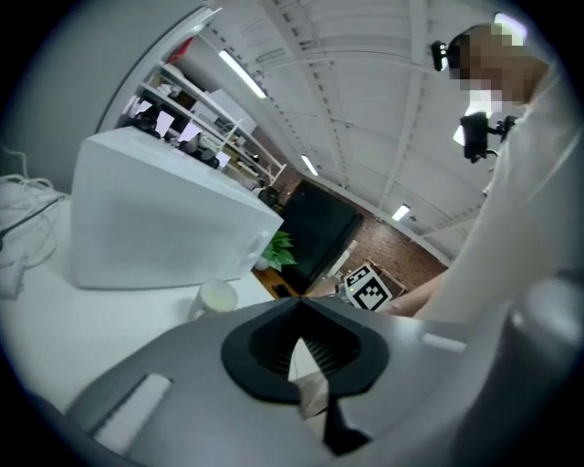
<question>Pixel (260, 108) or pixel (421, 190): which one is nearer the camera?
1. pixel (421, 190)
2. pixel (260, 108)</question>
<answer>1. pixel (421, 190)</answer>
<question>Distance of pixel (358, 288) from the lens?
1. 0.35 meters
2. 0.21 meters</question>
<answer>2. 0.21 meters</answer>
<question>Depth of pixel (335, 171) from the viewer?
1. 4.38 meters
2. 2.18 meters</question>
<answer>1. 4.38 meters</answer>
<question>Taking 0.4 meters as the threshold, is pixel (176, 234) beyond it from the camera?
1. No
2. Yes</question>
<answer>1. No</answer>
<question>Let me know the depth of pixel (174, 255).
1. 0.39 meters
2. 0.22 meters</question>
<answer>2. 0.22 meters</answer>
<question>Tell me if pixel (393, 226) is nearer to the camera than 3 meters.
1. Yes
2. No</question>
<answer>2. No</answer>
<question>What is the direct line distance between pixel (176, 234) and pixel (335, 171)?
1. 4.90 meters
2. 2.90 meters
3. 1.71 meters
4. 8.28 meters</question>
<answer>1. 4.90 meters</answer>
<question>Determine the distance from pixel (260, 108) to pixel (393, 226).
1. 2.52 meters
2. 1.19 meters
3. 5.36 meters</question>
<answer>3. 5.36 meters</answer>
